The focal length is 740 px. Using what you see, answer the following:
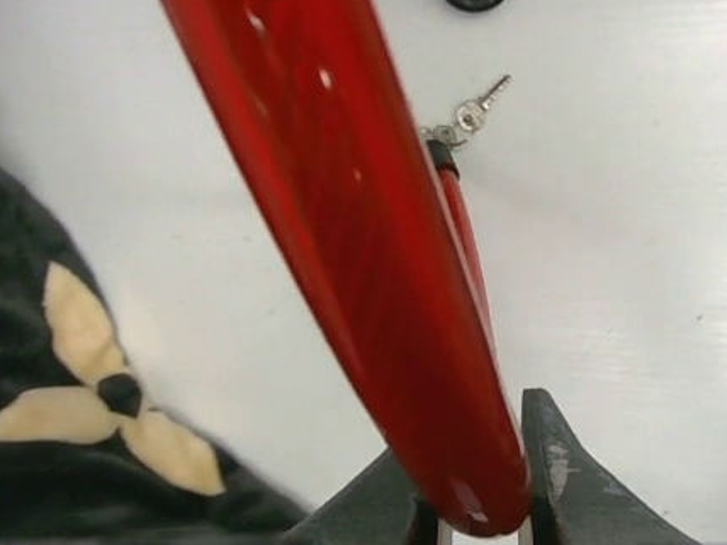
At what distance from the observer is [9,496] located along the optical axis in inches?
14.28

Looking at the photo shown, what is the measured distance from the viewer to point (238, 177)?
43.0 cm

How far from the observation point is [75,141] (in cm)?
46.5

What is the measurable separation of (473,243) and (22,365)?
0.784 feet

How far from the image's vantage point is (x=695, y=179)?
0.340 m

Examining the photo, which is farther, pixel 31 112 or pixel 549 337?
pixel 31 112

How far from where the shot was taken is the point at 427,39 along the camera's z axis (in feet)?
1.245

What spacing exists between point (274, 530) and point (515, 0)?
12.31 inches

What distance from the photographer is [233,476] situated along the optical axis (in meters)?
0.441

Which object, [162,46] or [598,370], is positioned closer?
[598,370]

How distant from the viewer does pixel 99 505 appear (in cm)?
38.4

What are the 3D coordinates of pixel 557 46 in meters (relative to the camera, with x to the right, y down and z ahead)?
(0.096, -0.112, 0.356)

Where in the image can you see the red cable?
(311, 148)

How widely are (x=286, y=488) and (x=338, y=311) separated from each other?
401 mm

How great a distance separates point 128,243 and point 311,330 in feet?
0.402

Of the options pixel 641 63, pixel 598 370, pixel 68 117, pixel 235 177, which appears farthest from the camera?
pixel 68 117

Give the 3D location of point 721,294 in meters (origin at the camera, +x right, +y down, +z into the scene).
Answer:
(0.178, 0.011, 0.342)

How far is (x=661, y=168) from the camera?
0.345 meters
